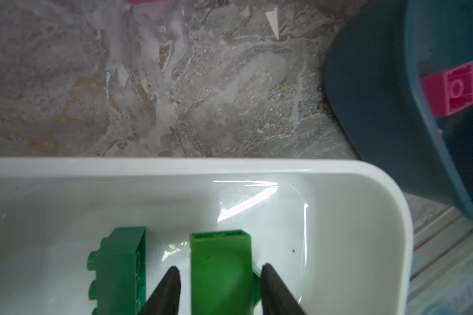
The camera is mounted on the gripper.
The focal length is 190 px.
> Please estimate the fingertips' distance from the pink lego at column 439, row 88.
21.5 centimeters
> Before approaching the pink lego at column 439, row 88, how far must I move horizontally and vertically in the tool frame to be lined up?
right 17.7 centimeters / up 7.4 centimeters
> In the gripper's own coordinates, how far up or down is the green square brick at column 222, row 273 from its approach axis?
up 0.7 centimeters
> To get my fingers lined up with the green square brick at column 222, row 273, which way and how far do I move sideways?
right 0.2 centimeters
